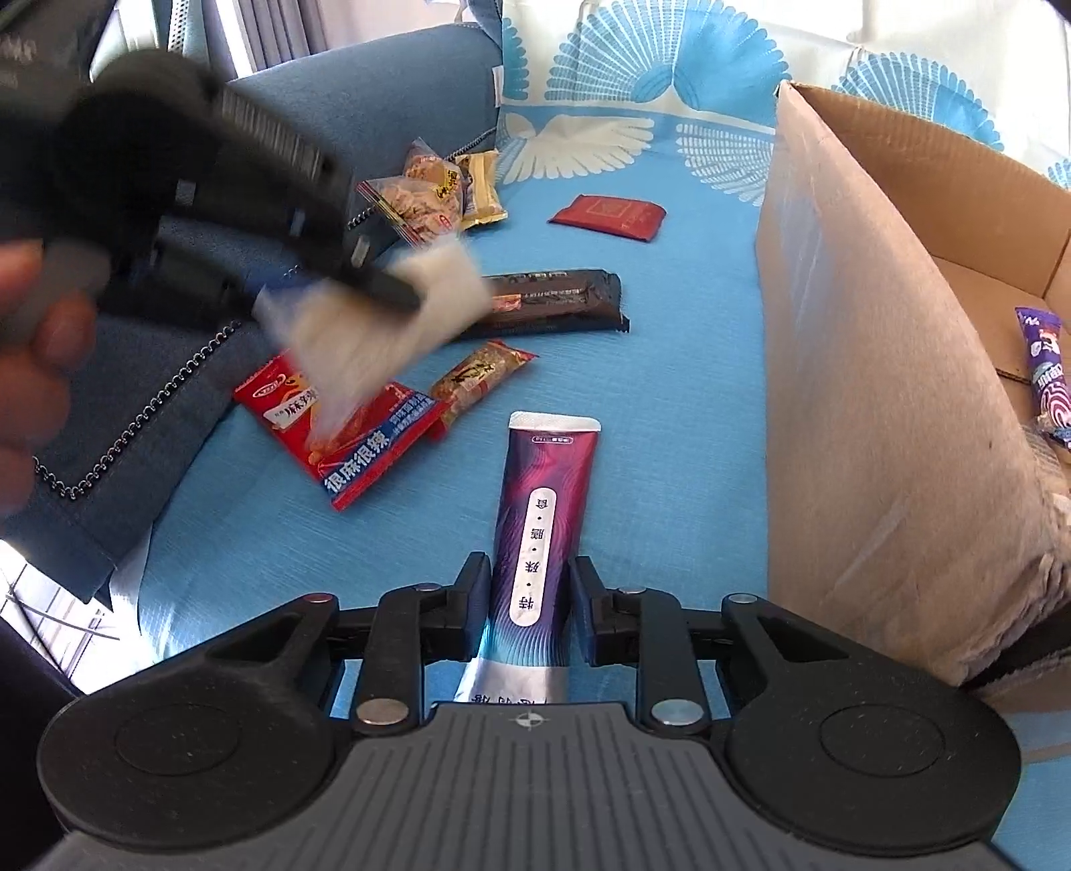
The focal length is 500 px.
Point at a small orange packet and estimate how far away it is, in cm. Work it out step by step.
Pixel: (479, 382)
Opposite edges: (458, 364), (485, 396)
Apparent span = sqrt((485 - 458)**2 + (396 - 364)**2) = 42 px
Actual span ~ 2.1 cm
Depth = focal length * actual span / apparent span = 500 * 2.1 / 42 = 25.0 cm
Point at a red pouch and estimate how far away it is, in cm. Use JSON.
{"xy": [610, 216], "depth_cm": 34.3}
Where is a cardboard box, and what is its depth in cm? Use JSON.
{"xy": [871, 403], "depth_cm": 9.5}
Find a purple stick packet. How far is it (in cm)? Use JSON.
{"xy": [546, 516], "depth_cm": 15.8}
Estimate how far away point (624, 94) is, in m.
0.434
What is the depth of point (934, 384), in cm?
6.6
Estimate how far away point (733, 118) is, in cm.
41.4
